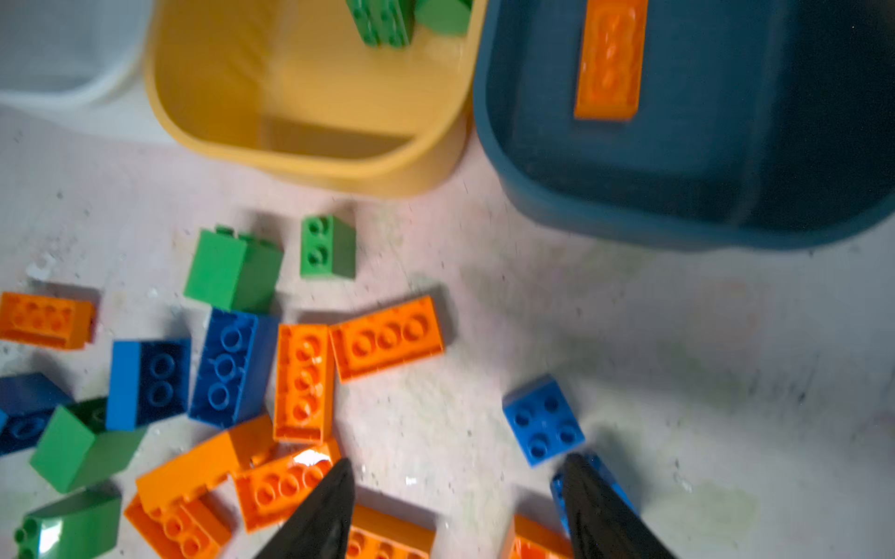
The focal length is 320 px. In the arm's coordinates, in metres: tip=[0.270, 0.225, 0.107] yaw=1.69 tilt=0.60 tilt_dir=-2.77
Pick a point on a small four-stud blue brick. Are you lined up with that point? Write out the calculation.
Small four-stud blue brick: pixel (542, 420)
Going straight down, the gripper lands at: (478, 402)
Error right in the picture ≈ 0.034 m
Error up in the picture ≈ -0.003 m
Picture right, in the arm's axes = (cos(yaw), sin(yaw)) = (cos(1.69), sin(1.69)) = (-0.119, 0.993)
Picture up, in the arm's axes = (-sin(yaw), cos(yaw)) = (-0.993, -0.119)
Move = error right · picture right + error up · picture up = 0.034 · (-0.119, 0.993) + (-0.003) · (-0.993, -0.119) = (-0.001, 0.034) m
Goal = tip + move = (0.270, 0.225) + (-0.001, 0.034) = (0.269, 0.259) m
Distance to move = √((-0.001)² + 0.034²) = 0.034 m
Lined up (within 0.02 m)? 0.034 ≥ 0.02, so no
